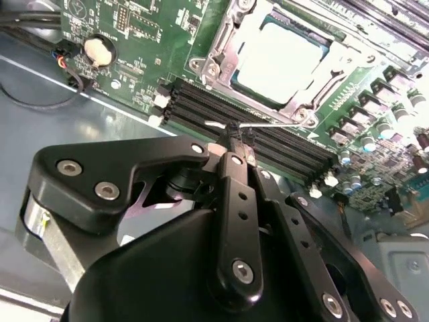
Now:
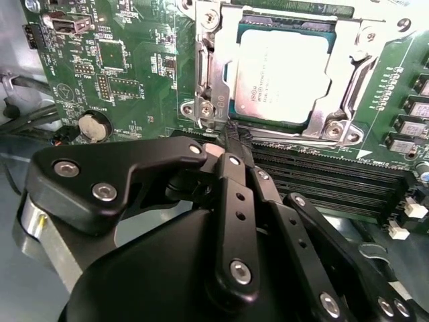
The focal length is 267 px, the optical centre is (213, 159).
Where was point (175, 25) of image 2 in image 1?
out of view
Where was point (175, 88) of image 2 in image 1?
[191, 43]
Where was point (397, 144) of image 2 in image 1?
[336, 135]
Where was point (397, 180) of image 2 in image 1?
[327, 158]
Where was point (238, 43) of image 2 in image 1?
[260, 29]
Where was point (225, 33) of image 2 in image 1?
[253, 18]
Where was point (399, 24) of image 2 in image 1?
[368, 57]
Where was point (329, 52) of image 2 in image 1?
[320, 60]
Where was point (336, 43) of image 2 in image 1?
[327, 56]
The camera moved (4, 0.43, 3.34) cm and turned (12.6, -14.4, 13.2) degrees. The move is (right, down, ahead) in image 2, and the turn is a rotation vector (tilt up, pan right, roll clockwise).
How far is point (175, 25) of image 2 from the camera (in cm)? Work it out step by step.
Match in image 1: out of view, so can't triangulate
Depth by eye ≈ 13.1 cm
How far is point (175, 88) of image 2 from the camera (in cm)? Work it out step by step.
Match in image 1: (191, 43)
Lens distortion: small
Corrected for the turn = (191, 43) rotated by (-12.6, 14.4, -13.2) degrees = (240, 107)
Disparity in x = 240 - 175 = 65 px
Pixels from centre = 240 - 213 = 27 px
Depth = (focal length · move right - pixels from centre · move ahead) / disparity = (267 · 4 - 27 · 3.34) / 65 = (1068 - 90.18) / 65 = 977.82 / 65 = 15.0 cm
